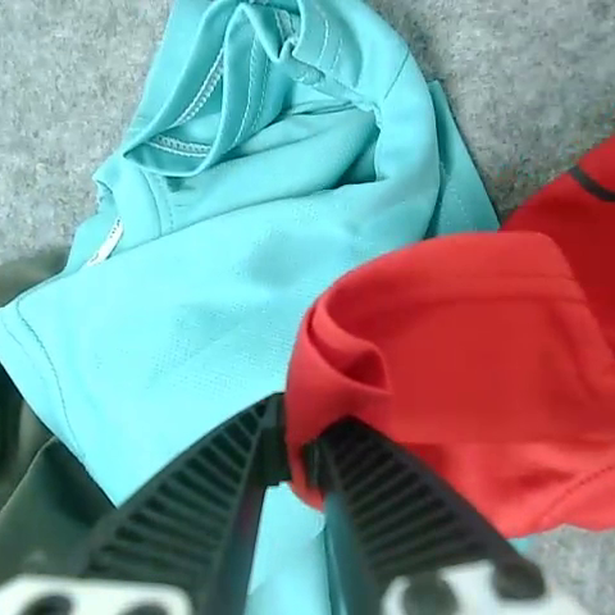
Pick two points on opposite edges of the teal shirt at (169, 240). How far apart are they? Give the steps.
Real span ≈ 17.6 cm
Opposite edges: (5, 365), (411, 57)
Span in the image = sqrt((411 - 5)^2 + (365 - 57)^2) = 510 px
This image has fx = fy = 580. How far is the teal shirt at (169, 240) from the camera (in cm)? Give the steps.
Distance from the camera = focal length * real span / span in the image = 580 * 17.6 / 510 = 20.0 cm
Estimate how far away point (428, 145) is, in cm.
18.5
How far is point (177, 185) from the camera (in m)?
0.215
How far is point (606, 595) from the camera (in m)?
0.201
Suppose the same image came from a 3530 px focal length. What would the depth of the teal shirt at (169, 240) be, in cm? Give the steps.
Distance from the camera = focal length * real span / span in the image = 3530 * 17.6 / 510 = 121.8 cm
